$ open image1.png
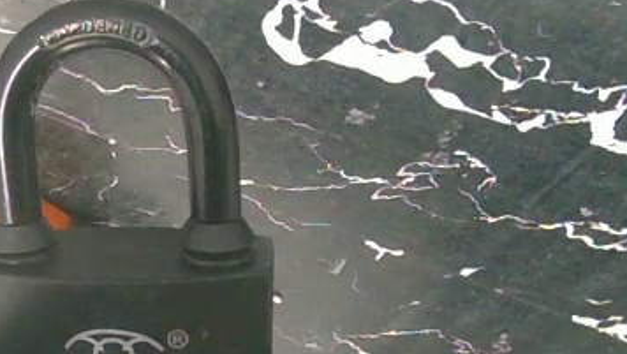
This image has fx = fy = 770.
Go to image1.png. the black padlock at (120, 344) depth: 4.8 in
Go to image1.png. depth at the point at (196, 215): 5.0 in
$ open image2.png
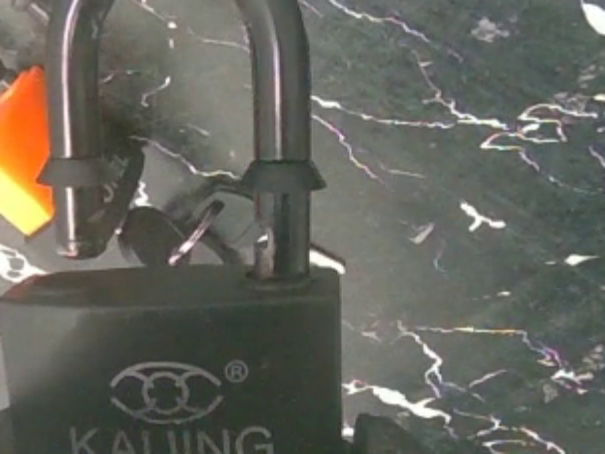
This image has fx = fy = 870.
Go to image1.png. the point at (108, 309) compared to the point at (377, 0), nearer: The point at (108, 309)
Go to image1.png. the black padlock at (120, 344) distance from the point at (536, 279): 8.5 in
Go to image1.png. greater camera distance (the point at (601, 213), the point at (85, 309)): The point at (601, 213)
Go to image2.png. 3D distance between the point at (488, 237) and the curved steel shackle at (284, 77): 6.5 in
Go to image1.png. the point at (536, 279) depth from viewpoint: 12.0 in
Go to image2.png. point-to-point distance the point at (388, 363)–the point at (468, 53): 5.3 in
